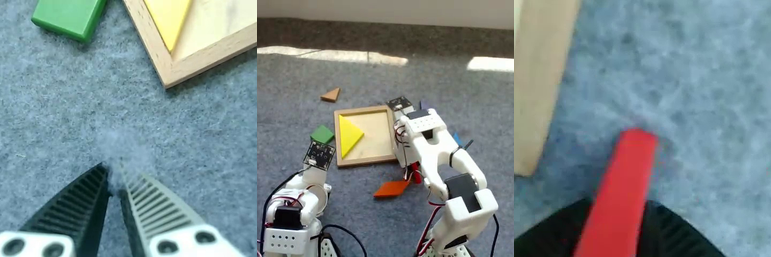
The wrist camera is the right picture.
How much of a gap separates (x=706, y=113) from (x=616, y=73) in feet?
0.075

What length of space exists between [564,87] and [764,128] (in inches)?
1.88

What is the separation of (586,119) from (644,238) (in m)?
0.032

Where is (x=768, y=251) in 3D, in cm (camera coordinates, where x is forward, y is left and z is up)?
(12.5, -3.6, -3.5)

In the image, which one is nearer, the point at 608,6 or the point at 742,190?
the point at 608,6

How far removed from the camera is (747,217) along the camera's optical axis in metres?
0.118

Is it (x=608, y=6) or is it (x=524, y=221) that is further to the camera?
(x=524, y=221)

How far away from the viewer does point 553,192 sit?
0.376ft

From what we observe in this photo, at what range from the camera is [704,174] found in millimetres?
111

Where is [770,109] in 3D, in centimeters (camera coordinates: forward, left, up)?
(10.1, -2.9, 0.4)

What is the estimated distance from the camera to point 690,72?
9.7 cm

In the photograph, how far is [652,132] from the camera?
0.343 ft

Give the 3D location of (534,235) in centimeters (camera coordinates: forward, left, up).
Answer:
(10.0, 2.5, -2.5)

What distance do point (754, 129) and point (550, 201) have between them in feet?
0.184

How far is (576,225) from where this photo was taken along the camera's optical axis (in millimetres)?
106

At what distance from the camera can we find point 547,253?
0.316 ft

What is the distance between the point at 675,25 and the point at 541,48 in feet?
0.092

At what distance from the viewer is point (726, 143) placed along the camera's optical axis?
106 millimetres

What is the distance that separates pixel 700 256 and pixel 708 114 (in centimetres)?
3.2

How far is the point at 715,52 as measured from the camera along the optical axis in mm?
94
